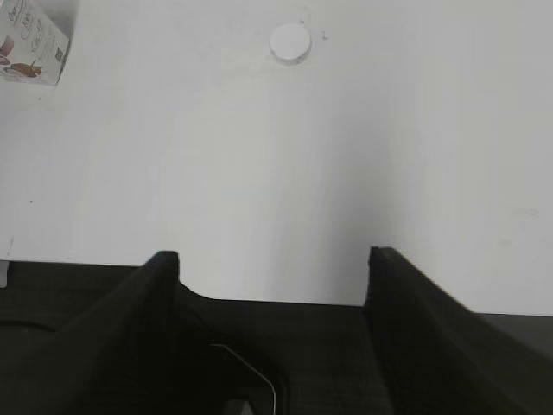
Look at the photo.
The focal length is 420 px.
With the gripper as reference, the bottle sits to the left.
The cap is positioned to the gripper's right.
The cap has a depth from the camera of 41.3 centimetres.
